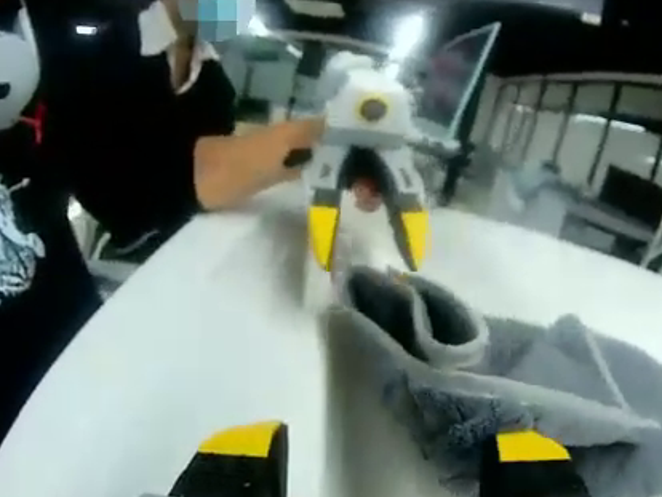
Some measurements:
[request] From this vantage point, how far off is the spot at (x=622, y=136)?
[reply] 2.77 metres
[request] How far is the spot at (x=635, y=234) from where the picture was taken?
[reply] 1.76 metres
[request] Would you say the spot at (x=259, y=50) lies more than 1.6 metres from where the camera is? True or false?
[reply] True
[request] camera to the spot at (x=498, y=224) distance pls
[reply] 0.64 metres
